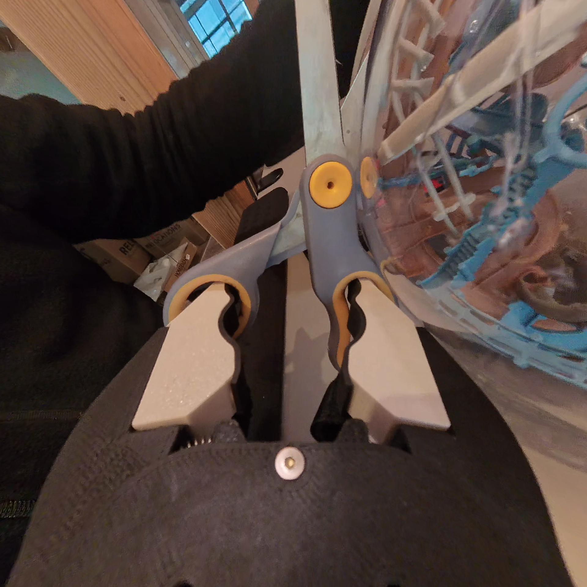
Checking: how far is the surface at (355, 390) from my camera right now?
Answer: Roughly 70 mm.
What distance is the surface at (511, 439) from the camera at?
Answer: Roughly 58 mm.
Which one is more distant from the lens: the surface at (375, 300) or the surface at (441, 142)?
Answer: The surface at (375, 300).
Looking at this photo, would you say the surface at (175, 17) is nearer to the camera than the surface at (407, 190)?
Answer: No.
